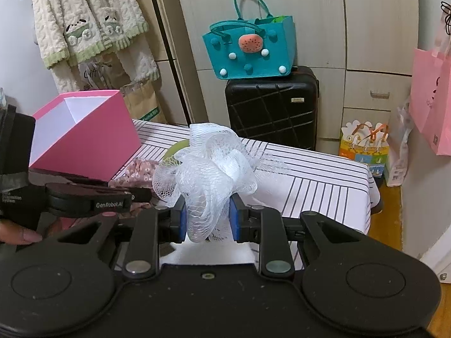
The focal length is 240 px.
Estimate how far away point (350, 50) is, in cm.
76.9
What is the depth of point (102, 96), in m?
0.364
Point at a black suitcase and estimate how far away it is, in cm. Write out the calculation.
Location: (270, 110)
Opposite edges: (226, 103), (317, 108)
Span in the image = √((317 − 226)² + (108 − 103)²) = 91 px
True span ≈ 33.7 cm
Depth = focal length × true span ÷ span in the image = 240 × 33.7 ÷ 91 = 88.9 cm
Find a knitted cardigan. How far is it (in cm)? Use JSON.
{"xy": [88, 12], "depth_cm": 82.8}
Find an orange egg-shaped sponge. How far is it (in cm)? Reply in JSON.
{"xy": [251, 42], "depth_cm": 71.4}
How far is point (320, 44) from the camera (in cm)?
80.9
